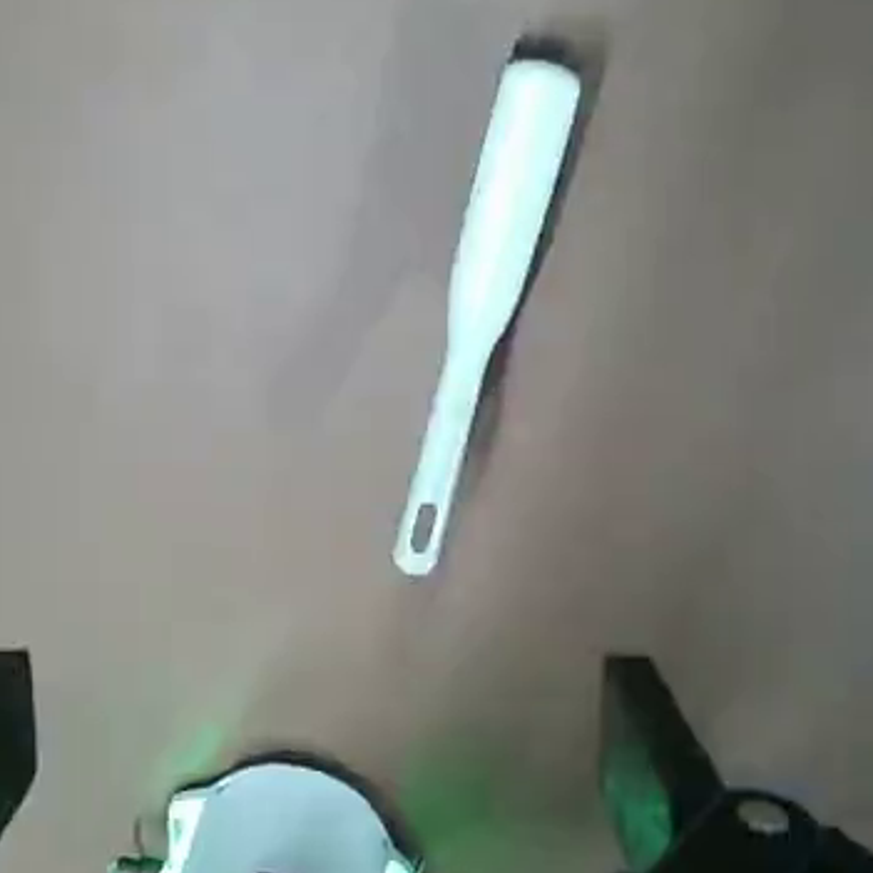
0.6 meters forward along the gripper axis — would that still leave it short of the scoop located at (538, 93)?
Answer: No.
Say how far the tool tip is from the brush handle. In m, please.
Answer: 0.367
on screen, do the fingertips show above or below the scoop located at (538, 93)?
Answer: Below.
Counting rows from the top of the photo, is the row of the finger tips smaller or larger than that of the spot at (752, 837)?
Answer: Smaller.
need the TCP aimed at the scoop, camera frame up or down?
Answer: up
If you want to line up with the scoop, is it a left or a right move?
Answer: right
